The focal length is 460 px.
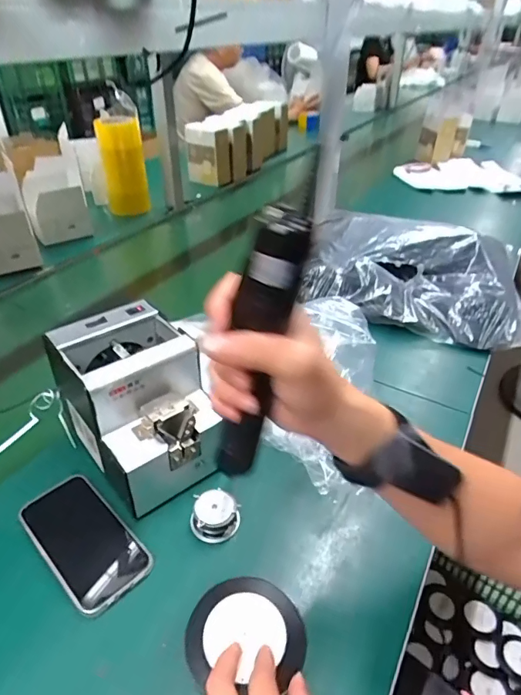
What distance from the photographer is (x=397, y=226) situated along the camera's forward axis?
2.954 ft

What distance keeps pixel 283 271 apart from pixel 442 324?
0.573m

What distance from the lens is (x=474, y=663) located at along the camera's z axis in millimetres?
1003

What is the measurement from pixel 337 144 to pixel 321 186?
89 millimetres

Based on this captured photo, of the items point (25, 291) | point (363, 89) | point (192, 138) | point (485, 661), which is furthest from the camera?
point (363, 89)

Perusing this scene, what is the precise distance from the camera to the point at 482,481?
392 mm

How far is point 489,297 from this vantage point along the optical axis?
77.2cm

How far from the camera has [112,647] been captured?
0.384m

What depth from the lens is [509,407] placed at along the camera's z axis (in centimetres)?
173.0

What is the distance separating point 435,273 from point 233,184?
31.66 inches

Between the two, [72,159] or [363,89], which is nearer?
[72,159]

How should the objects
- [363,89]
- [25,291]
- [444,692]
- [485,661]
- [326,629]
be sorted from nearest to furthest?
[326,629] → [444,692] → [25,291] → [485,661] → [363,89]

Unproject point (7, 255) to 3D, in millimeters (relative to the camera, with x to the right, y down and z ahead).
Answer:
(-506, -184, 921)

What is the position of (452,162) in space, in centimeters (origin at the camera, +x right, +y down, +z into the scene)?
(65.6, -63.2, 157.7)

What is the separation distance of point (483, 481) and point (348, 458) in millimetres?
133

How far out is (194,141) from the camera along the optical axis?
1378 millimetres

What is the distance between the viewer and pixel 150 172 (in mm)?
1209

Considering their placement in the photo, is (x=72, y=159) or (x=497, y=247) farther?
(x=72, y=159)

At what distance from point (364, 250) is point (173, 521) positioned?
58.5cm

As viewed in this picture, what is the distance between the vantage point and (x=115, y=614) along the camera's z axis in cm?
40.3

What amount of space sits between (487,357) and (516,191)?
1.117 metres

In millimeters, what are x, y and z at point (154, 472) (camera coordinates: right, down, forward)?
(-115, 135, 498)
